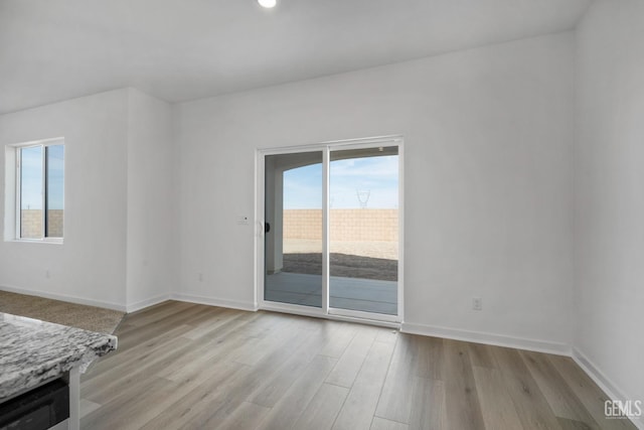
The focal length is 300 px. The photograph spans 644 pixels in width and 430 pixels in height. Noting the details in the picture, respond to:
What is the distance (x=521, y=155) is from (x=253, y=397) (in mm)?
2985

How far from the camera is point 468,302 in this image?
2.92 m

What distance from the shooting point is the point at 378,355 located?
261cm

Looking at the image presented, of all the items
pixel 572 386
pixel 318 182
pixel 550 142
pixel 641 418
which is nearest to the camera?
pixel 641 418

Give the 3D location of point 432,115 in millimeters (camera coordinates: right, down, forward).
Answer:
(1120, -1013, 3053)

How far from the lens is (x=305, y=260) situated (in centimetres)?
373

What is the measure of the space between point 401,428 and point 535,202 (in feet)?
7.27

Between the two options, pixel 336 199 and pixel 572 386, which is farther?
pixel 336 199

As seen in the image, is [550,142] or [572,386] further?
[550,142]

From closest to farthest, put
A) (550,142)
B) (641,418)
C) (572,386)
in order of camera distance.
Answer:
(641,418), (572,386), (550,142)

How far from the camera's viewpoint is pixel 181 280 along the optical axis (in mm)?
4270

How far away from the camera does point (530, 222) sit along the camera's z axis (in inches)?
107

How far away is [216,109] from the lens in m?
4.07

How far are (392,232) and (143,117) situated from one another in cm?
353

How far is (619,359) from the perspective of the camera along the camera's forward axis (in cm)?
195

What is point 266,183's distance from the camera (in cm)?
392

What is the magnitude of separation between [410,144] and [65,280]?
4.87 m

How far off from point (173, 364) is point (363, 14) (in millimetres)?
3228

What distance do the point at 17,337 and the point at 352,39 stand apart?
9.77 ft

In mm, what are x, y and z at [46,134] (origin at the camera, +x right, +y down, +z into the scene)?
(-3998, -1169, 4363)

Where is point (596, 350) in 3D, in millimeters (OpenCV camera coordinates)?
(2042, 1011, 2236)

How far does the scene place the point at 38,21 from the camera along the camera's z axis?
8.24 ft

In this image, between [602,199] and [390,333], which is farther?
[390,333]
